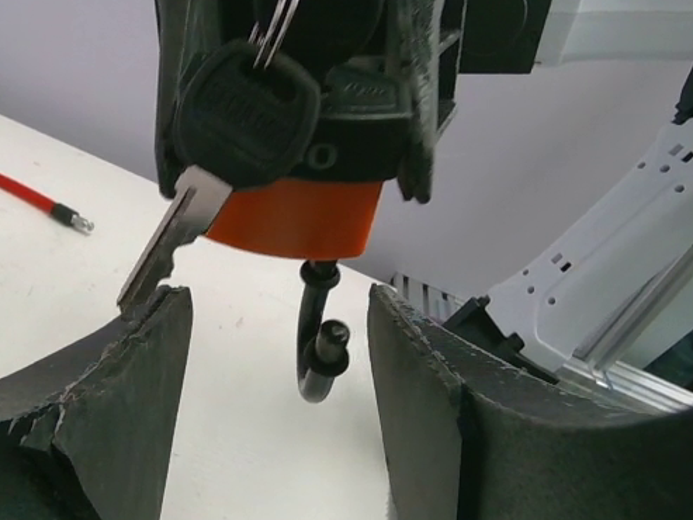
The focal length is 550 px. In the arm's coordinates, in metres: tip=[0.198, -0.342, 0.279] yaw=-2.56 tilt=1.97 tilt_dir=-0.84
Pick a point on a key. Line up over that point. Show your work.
Key: pixel (241, 114)
Spot straight below the gripper: (276, 298)
Error right in the image ~ -0.024 m
Error up in the image ~ -0.031 m (measured in the arm's xy plane; from this camera angle, the point appears above the landing spot)
Image right, in the arm's axes = (cos(yaw), sin(yaw)) = (cos(-2.56), sin(-2.56)) = (-0.836, -0.549)
Image up, in the arm's axes = (-sin(yaw), cos(yaw)) = (0.549, -0.836)
Move = error right * image right + error up * image up = -0.024 * (-0.836, -0.549) + (-0.031) * (0.549, -0.836) = (0.003, 0.039) m
New position = tip + move = (0.198, -0.342) + (0.003, 0.039) = (0.201, -0.303) m
Distance to move = sqrt(0.003**2 + 0.039**2) = 0.039 m
Lined up to begin with (within 0.02 m)? 0.039 >= 0.02, so no
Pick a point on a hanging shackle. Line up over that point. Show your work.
Hanging shackle: pixel (314, 346)
Spot straight below the gripper: (276, 298)
Error right in the image ~ 0.013 m
Error up in the image ~ -0.007 m
Image right, in the arm's axes = (cos(yaw), sin(yaw)) = (cos(-2.56), sin(-2.56)) = (-0.836, -0.549)
Image up, in the arm's axes = (-sin(yaw), cos(yaw)) = (0.549, -0.836)
Move = error right * image right + error up * image up = 0.013 * (-0.836, -0.549) + (-0.007) * (0.549, -0.836) = (-0.015, -0.001) m
New position = tip + move = (0.198, -0.342) + (-0.015, -0.001) = (0.183, -0.343) m
Distance to move = sqrt((-0.015)**2 + (-0.001)**2) = 0.015 m
Lined up to begin with (within 0.02 m)? 0.015 < 0.02, so yes
